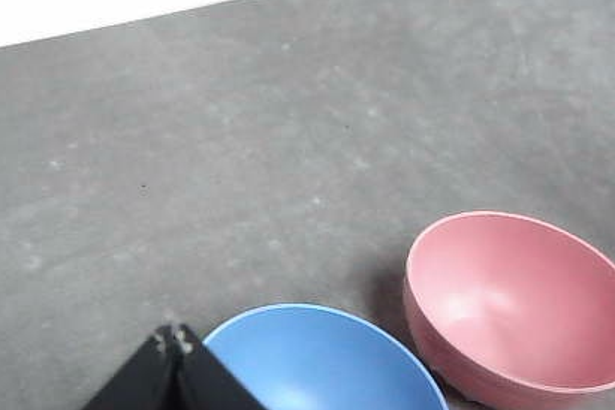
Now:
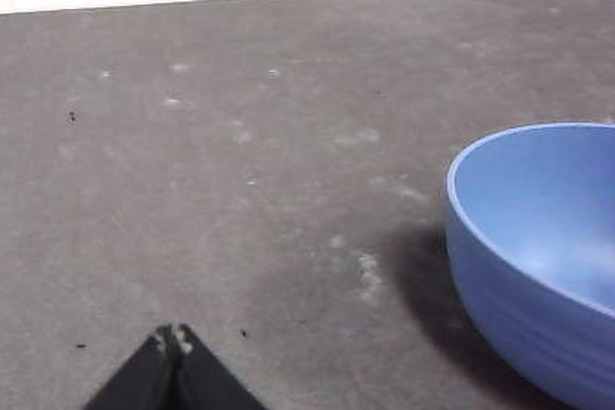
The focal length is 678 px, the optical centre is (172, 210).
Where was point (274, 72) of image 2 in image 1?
[54, 165]
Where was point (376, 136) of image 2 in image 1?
[144, 248]
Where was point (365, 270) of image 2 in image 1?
out of view
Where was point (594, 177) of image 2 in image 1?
[286, 337]
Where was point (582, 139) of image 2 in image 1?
[275, 316]
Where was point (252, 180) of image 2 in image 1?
[46, 322]
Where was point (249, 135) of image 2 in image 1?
[39, 260]
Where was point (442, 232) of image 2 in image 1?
hidden
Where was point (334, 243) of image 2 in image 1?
hidden
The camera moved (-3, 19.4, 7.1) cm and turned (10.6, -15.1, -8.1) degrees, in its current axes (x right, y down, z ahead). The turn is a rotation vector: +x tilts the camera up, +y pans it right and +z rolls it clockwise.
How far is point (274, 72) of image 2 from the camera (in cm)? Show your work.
In image 1: (54, 165)
Lens distortion: small
Corrected for the turn = (54, 165) rotated by (-10.6, 15.1, 8.1) degrees = (232, 288)
Shift in y = 288 - 72 = 216 px
Pixels from centre = 288 - 210 = 78 px
Depth = (focal length * move down - pixels from centre * move ahead) / shift = (678 * 19.4 - 78 * 7.1) / 216 = (13153.2 - 553.8) / 216 = 12599.4 / 216 = 58.3 cm
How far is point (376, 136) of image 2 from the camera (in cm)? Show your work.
In image 1: (144, 248)
Lens distortion: small
Corrected for the turn = (144, 248) rotated by (-10.6, 15.1, 8.1) degrees = (312, 388)
Shift in y = 388 - 136 = 252 px
Pixels from centre = 388 - 210 = 178 px
Depth = (focal length * move down - pixels from centre * move ahead) / shift = (678 * 19.4 - 178 * 7.1) / 252 = (13153.2 - 1263.8) / 252 = 11889.4 / 252 = 47.2 cm
